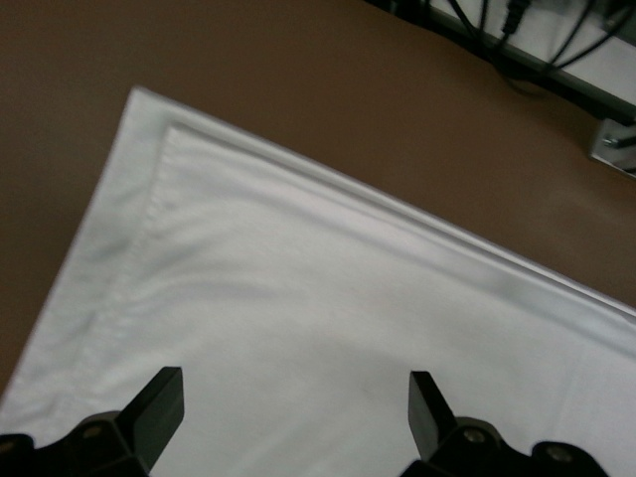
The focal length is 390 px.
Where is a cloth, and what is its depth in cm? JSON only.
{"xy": [327, 319], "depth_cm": 34.9}
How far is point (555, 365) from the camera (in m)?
0.375
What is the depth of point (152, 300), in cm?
33.2
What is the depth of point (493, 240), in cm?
36.5
